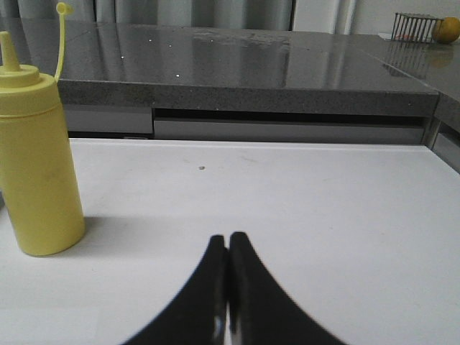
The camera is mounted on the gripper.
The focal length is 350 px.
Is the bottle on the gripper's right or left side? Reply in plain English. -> With respect to the fingers, the bottle is located on the left.
